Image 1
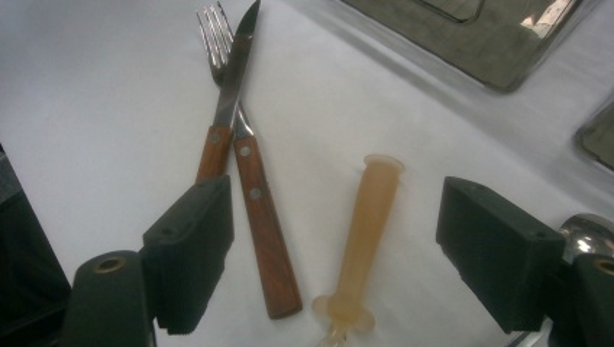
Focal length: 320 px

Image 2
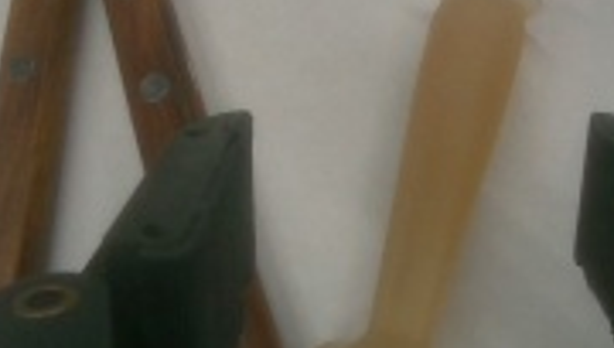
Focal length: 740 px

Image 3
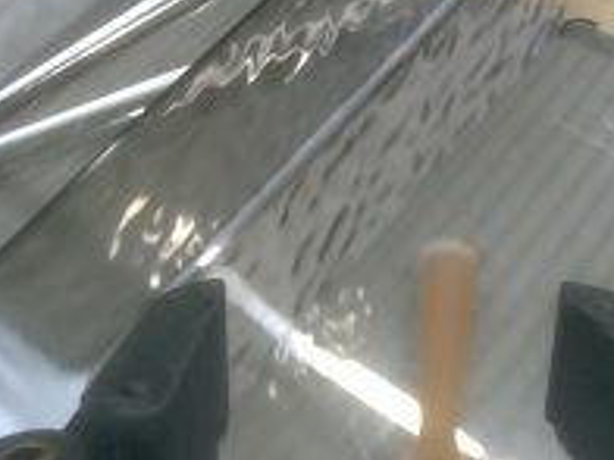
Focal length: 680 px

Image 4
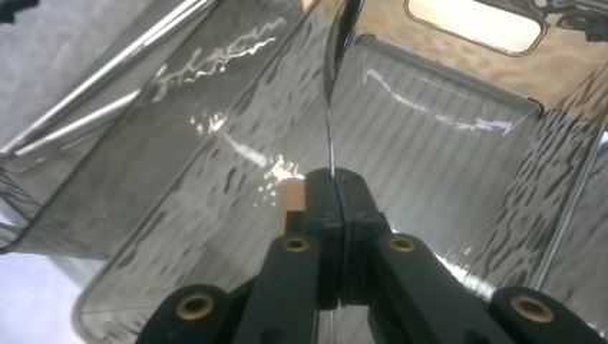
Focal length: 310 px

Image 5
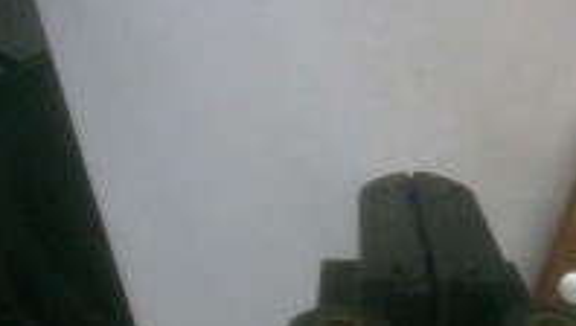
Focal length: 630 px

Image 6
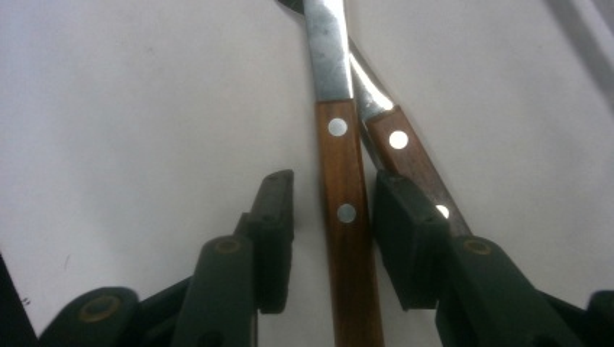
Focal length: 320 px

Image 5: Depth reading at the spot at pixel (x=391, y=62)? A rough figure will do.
Roughly 15 centimetres.

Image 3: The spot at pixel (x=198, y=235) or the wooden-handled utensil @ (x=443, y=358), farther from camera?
The spot at pixel (x=198, y=235), by depth.

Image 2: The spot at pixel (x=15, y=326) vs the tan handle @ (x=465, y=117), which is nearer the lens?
It's the spot at pixel (x=15, y=326).

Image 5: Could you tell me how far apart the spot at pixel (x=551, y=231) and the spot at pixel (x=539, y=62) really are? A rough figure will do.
~4 centimetres

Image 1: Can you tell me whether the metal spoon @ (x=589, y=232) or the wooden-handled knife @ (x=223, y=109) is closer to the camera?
It's the metal spoon.

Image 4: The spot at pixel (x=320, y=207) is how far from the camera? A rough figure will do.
Roughly 9 centimetres.

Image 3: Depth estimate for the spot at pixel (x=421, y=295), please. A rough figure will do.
Around 24 centimetres.

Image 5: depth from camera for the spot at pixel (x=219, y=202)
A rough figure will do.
Around 16 centimetres.

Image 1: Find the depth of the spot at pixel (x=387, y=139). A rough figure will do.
Approximately 18 centimetres.

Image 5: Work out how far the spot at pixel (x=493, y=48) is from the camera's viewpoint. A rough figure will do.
It's roughly 15 centimetres from the lens.

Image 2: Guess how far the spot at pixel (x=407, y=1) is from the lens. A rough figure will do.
I'd estimate 15 centimetres.

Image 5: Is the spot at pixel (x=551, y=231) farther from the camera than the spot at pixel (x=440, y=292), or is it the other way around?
The spot at pixel (x=551, y=231) is further.

